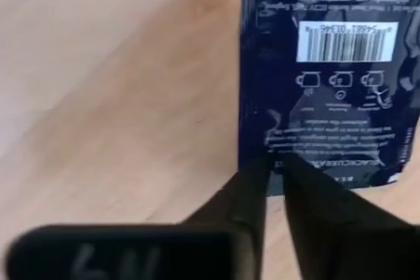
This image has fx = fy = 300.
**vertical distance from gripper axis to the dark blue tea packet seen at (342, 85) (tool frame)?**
Up 3.2 cm

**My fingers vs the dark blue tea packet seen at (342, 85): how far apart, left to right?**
Right 1.9 cm

